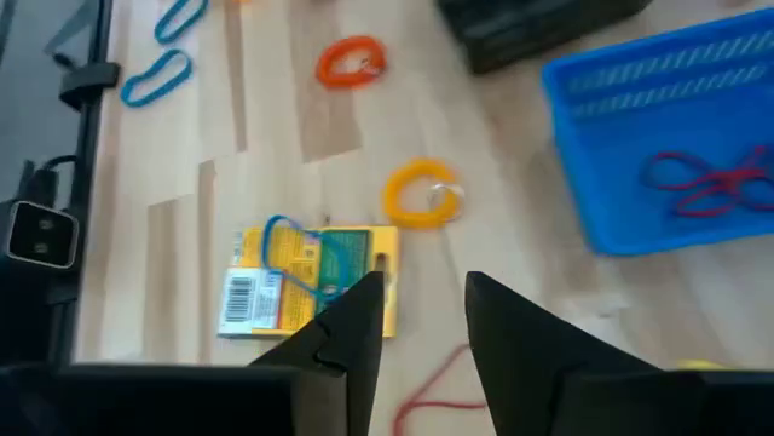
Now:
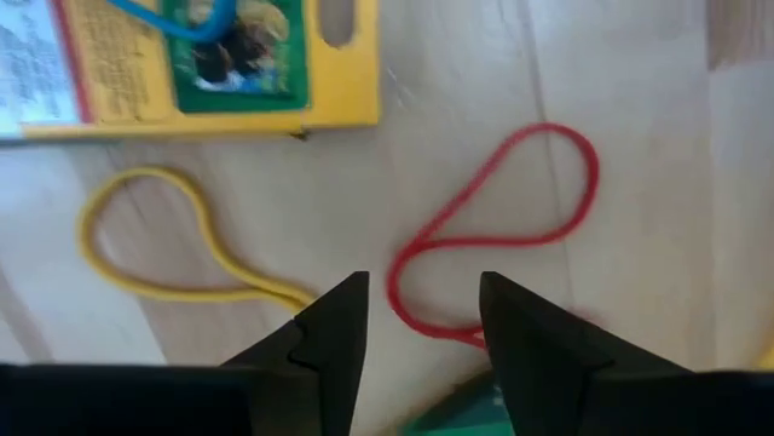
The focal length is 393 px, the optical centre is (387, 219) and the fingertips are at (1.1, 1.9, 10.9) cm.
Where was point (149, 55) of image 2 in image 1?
[307, 304]
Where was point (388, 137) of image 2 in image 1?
[399, 344]
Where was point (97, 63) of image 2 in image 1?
[288, 307]
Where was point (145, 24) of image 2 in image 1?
[310, 294]
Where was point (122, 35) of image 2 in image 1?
[301, 297]
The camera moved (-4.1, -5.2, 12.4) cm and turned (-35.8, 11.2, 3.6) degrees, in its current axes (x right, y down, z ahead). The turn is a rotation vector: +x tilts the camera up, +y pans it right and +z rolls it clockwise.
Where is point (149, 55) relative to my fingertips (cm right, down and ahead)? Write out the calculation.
Match in image 1: (307, 304)
Lens distortion: small
Corrected for the turn = (307, 304) rotated by (35.8, -11.2, -3.6) degrees = (210, 53)
Shift in x = 210 − 149 = 61 px
Pixels from centre = 210 − 387 = -177 px
Depth = (focal length × move right − pixels from centre × move ahead) / shift = (393 × (-4.1) − (-177) × 12.4) / 61 = (-1611.3 − (-2194.8)) / 61 = 583.5 / 61 = 9.6 cm
Right of the camera = (x − centre x) × depth / focal length = (149 − 387) × 9.6 / 393 = -5.8 cm
Down from the camera = (y − centre y) × depth / focal length = (55 − 219) × 9.6 / 393 = -4.0 cm
Offset = (right, down, depth) − fingertips = (-5.8, -4.0, 9.6) − (1.1, 1.9, 10.9) = (-6.9, -5.9, -1.3) cm
Would the fingertips close on that exact spot? no
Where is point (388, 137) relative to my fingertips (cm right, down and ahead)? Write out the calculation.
Match in image 1: (399, 344)
Lens distortion: small
Corrected for the turn = (399, 344) rotated by (35.8, -11.2, -3.6) degrees = (319, 91)
Shift in x = 319 − 388 = -69 px
Pixels from centre = 319 − 387 = -68 px
Depth = (focal length × move right − pixels from centre × move ahead) / shift = (393 × (-4.1) − (-68) × 12.4) / (-69) = (-1611.3 − (-843.2)) / (-69) = -768.1 / (-69) = 11.1 cm
Right of the camera = (x − centre x) × depth / focal length = (388 − 387) × 11.1 / 393 = 0.0 cm
Down from the camera = (y − centre y) × depth / focal length = (137 − 219) × 11.1 / 393 = -2.3 cm
Offset = (right, down, depth) − fingertips = (0.0, -2.3, 11.1) − (1.1, 1.9, 10.9) = (-1.1, -4.2, 0.2) cm
Would the fingertips close on that exact spot? no
